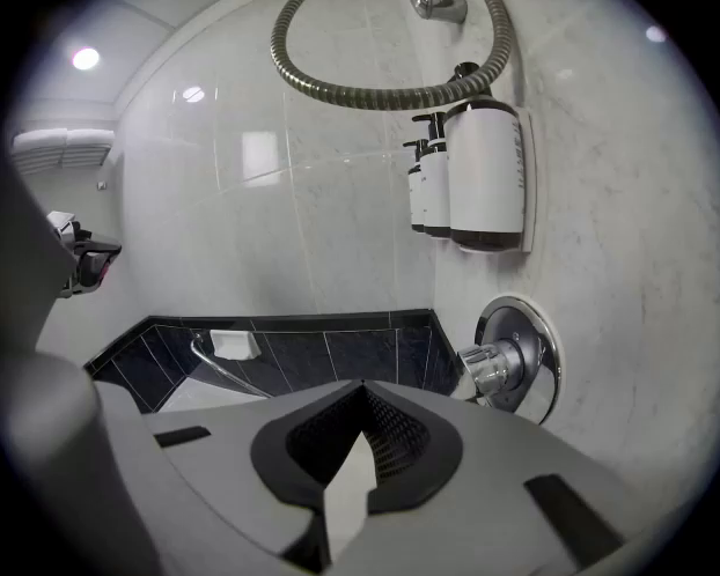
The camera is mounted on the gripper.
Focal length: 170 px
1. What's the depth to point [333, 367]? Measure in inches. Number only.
24.0
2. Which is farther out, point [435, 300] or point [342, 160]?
point [435, 300]
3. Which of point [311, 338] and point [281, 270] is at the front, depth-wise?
point [281, 270]
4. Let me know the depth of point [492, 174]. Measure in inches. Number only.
3.5
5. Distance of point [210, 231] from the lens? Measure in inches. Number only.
17.2
